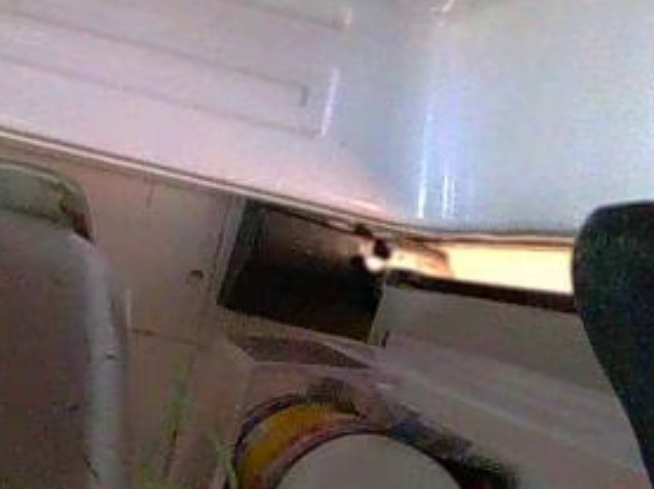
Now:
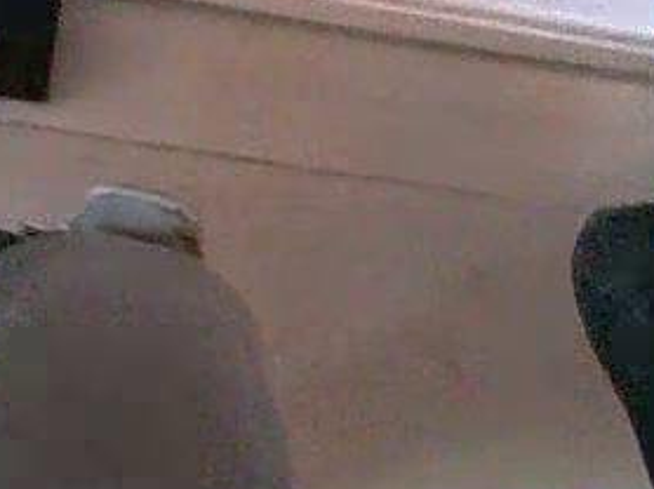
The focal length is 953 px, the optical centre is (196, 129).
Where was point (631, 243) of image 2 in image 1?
on the gripper
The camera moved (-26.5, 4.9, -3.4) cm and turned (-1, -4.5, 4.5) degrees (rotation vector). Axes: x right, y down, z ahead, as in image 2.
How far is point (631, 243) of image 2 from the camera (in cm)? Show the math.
In image 1: it moves with the camera, so can't triangulate
Estimated depth ~ 9.4 cm
